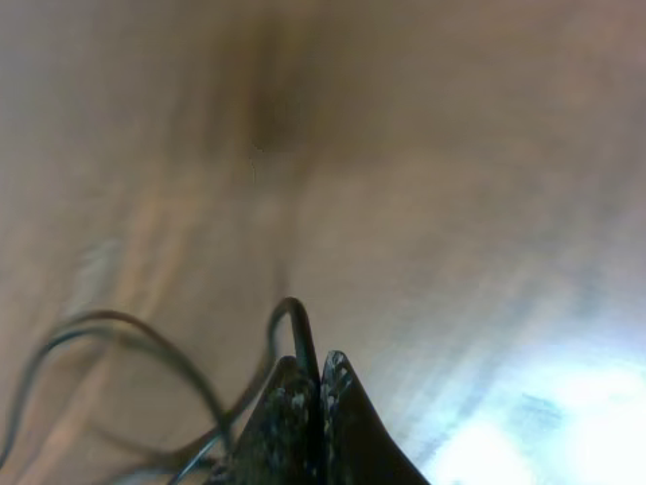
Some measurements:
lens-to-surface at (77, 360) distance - 256 mm
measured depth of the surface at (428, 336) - 212 mm
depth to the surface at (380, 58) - 206 mm
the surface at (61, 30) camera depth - 241 mm
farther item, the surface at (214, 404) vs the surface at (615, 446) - the surface at (214, 404)
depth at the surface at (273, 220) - 223 mm
